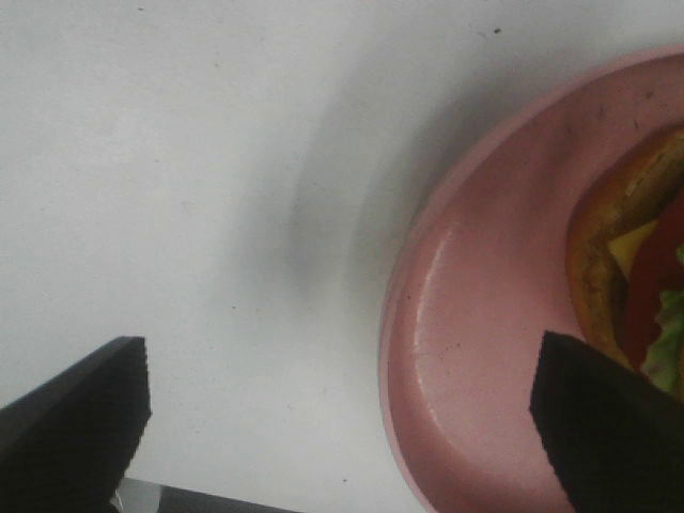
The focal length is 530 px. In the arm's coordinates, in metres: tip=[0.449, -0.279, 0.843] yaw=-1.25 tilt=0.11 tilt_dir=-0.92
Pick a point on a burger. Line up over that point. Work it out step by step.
Burger: pixel (631, 268)
Spot straight below the gripper: (312, 243)
Offset right in the image ≈ 0.093 m
Offset up in the image ≈ 0.008 m (measured in the arm's xy plane; from this camera angle, the point appears below the landing spot)
Image right, in the arm's axes = (cos(yaw), sin(yaw)) = (cos(-1.25), sin(-1.25)) = (0.315, -0.949)
Image up, in the arm's axes = (-sin(yaw), cos(yaw)) = (0.949, 0.315)
Move = offset right × image right + offset up × image up = 0.093 × (0.315, -0.949) + 0.008 × (0.949, 0.315) = (0.037, -0.086) m
Goal = tip + move = (0.449, -0.279) + (0.037, -0.086) = (0.486, -0.365) m
Distance to move = √(0.037² + (-0.086)²) = 0.094 m
Lined up already (within 0.02 m)? 0.094 ≥ 0.02, so no
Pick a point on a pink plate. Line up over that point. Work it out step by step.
Pink plate: pixel (470, 354)
Spot straight below the gripper: (312, 243)
Offset right in the image ≈ 0.065 m
Offset up in the image ≈ -0.048 m
Image right, in the arm's axes = (cos(yaw), sin(yaw)) = (cos(-1.25), sin(-1.25)) = (0.315, -0.949)
Image up, in the arm's axes = (-sin(yaw), cos(yaw)) = (0.949, 0.315)
Move = offset right × image right + offset up × image up = 0.065 × (0.315, -0.949) + (-0.048) × (0.949, 0.315) = (-0.025, -0.077) m
Goal = tip + move = (0.449, -0.279) + (-0.025, -0.077) = (0.424, -0.356) m
Distance to move = √((-0.025)² + (-0.077)²) = 0.081 m
Lined up already (within 0.02 m)? 0.081 ≥ 0.02, so no
